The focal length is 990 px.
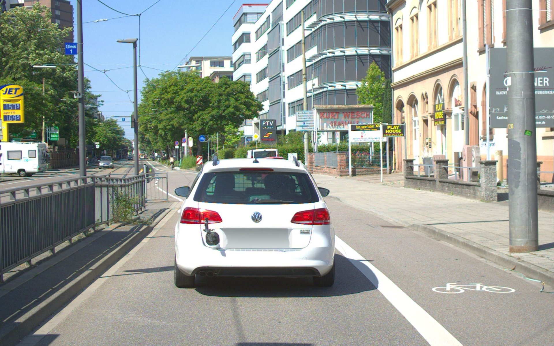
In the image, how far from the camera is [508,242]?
48.8 feet

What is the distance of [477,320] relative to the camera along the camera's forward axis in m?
8.86

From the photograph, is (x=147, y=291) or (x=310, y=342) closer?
(x=310, y=342)

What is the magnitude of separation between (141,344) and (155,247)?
24.6 feet

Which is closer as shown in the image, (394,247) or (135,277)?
(135,277)

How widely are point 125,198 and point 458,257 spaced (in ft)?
27.0

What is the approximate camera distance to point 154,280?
449 inches

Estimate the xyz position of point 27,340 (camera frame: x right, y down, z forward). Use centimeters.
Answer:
(-197, 135, 786)

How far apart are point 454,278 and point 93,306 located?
445cm

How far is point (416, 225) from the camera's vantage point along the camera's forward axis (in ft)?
66.9

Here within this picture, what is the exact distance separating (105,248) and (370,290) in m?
4.71

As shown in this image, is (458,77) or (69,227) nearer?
(69,227)

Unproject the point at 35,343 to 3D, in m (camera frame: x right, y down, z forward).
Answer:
(-1.88, 1.36, 7.74)

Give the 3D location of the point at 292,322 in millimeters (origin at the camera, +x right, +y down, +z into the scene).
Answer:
(153, 1341, 8698)

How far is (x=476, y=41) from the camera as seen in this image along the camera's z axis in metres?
39.0

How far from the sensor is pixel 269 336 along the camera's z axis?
8010mm

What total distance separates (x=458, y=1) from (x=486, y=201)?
1843 centimetres

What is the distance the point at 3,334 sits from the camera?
7451mm

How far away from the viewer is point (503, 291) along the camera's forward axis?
1067 centimetres

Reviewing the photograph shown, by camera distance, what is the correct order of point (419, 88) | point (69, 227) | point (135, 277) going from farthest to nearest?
1. point (419, 88)
2. point (69, 227)
3. point (135, 277)

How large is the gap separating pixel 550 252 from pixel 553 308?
397 cm

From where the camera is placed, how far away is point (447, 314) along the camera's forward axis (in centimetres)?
907

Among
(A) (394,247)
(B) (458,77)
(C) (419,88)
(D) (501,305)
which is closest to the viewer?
(D) (501,305)
